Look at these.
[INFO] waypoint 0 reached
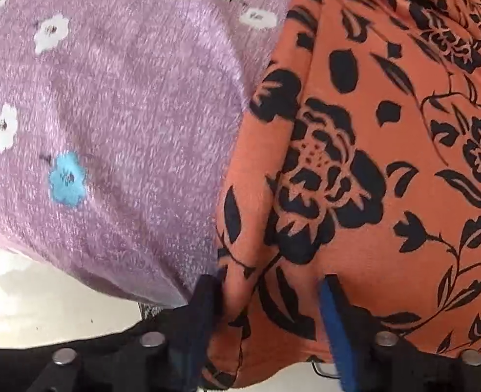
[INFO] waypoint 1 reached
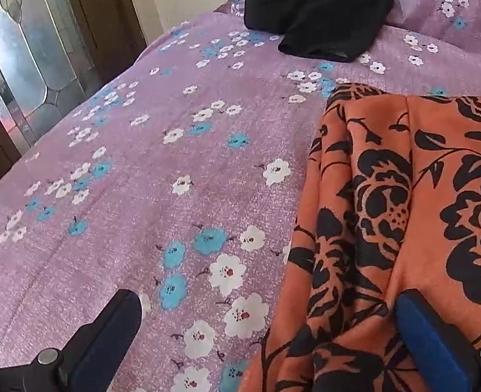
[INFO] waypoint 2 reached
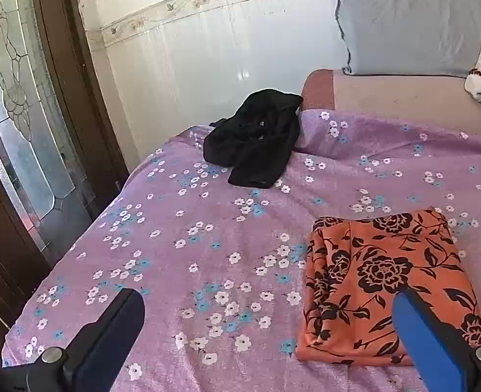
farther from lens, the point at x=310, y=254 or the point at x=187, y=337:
The point at x=310, y=254
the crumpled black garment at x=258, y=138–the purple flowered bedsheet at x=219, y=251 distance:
36.5 centimeters
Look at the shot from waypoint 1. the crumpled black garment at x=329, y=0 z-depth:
38.8 centimeters
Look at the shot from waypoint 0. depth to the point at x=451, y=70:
16.0 centimeters
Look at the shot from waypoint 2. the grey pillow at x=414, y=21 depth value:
68.5 centimeters
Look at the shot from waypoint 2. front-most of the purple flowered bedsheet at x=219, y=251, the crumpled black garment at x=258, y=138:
The purple flowered bedsheet
